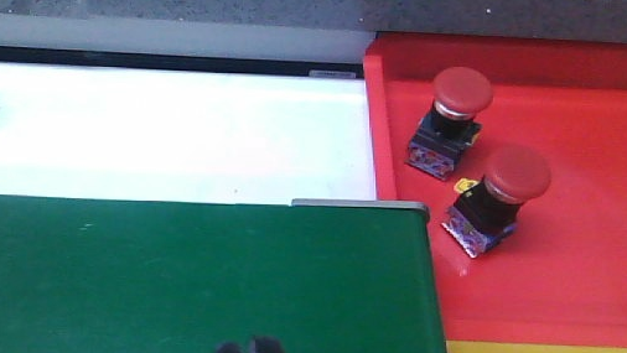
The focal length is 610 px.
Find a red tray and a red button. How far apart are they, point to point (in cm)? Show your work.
Red tray: pixel (560, 283), depth ~ 39.8 cm
Red button: pixel (464, 91), depth ~ 38.4 cm
Offset across the image ~ 13.9 cm
Depth offset = 39.8 - 38.4 = 1.4 cm
Distance = sqrt(offset across the image**2 + depth offset**2) = sqrt(13.9**2 + 1.4**2) = 14.0 cm
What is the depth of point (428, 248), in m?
0.337
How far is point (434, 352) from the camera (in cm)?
30.4
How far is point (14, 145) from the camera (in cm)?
44.9
